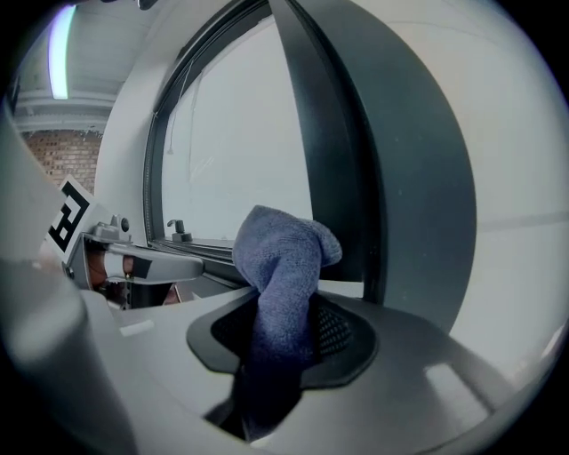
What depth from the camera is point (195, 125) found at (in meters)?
0.33

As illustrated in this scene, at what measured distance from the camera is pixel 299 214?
193 mm

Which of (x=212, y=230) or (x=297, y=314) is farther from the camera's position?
(x=212, y=230)

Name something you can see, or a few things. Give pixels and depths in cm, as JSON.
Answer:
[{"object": "blue cloth", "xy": [282, 276], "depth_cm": 7.4}]

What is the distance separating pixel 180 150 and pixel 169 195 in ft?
0.66

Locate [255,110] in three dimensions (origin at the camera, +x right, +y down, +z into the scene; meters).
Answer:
(-0.057, -0.224, 0.214)

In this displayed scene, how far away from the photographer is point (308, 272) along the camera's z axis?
2.99 inches

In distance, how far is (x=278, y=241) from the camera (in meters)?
0.09

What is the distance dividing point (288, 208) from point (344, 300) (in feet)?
0.50

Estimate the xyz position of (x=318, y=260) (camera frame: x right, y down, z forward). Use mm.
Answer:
(22, 24, 84)

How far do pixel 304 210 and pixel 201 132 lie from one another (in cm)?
39.2

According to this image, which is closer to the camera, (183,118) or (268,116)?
(268,116)

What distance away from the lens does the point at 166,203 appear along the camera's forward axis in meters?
0.50

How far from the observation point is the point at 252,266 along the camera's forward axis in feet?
0.29

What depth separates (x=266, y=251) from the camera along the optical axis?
86mm

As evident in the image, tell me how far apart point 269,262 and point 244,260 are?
2.2cm

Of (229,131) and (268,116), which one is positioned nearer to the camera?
(268,116)

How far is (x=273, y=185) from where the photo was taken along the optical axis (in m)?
0.21
